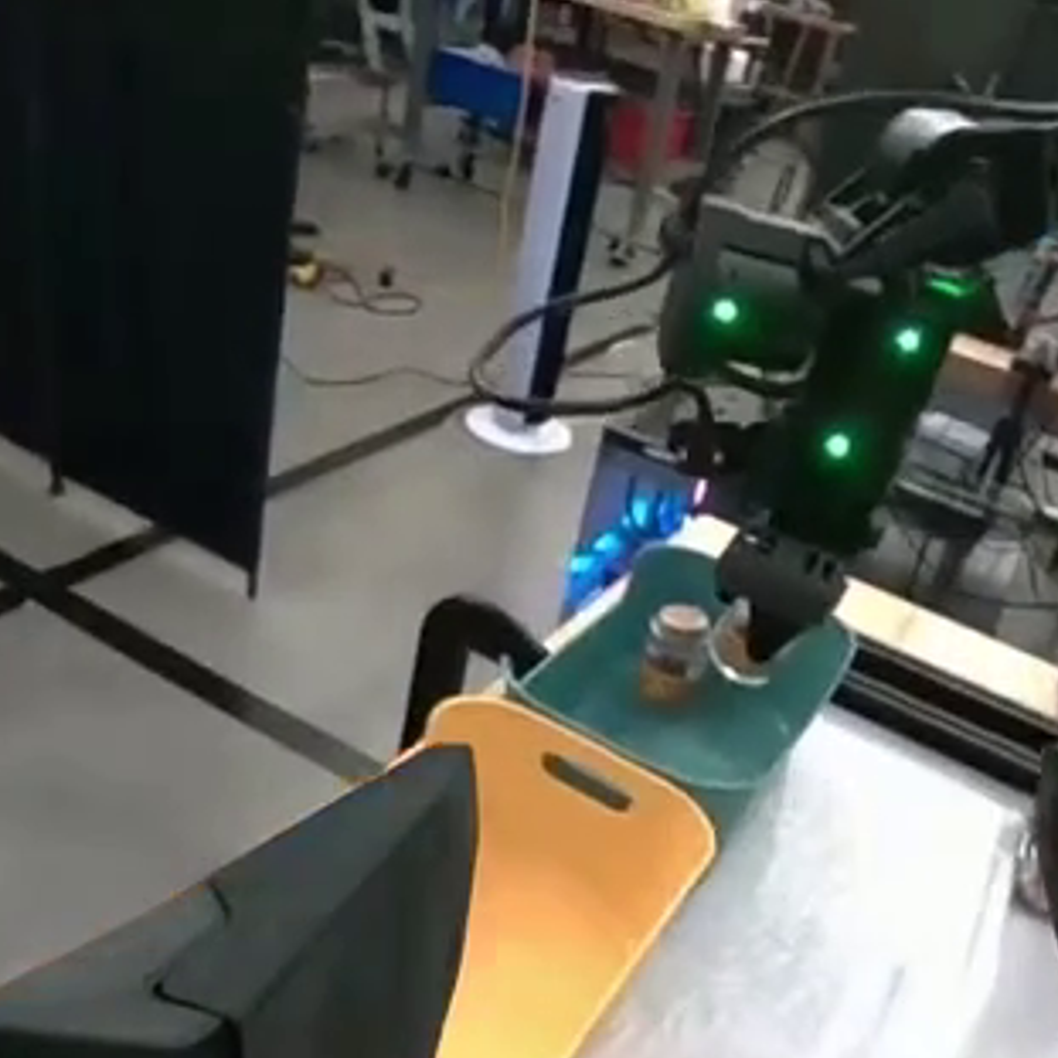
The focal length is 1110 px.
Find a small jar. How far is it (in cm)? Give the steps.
Position in the image: (678, 631)
Edges: (665, 701), (684, 608)
Span in pixels = sqrt((684 - 665)**2 + (701 - 608)**2) = 95 px
Real span ~ 6.0 cm
Depth = focal length * real span / span in pixels = 1110 * 6.0 / 95 = 70.1 cm
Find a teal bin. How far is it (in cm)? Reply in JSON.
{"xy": [716, 739], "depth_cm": 65.5}
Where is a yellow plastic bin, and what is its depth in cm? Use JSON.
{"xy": [597, 838], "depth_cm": 50.9}
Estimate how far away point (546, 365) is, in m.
3.021
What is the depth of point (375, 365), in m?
3.296
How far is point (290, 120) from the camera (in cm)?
168.4
